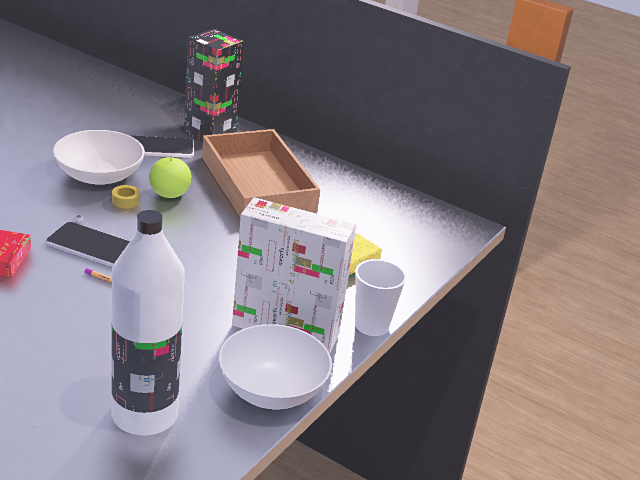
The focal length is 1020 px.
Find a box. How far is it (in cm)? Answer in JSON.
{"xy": [212, 84], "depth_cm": 194.8}
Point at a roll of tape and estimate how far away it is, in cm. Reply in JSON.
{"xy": [125, 196], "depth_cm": 182.4}
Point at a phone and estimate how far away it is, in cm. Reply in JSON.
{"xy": [87, 243], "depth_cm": 167.3}
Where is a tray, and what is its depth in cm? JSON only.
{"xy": [259, 170], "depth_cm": 195.2}
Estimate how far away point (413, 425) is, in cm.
234.9
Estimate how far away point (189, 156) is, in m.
1.966
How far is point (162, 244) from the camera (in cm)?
121.3
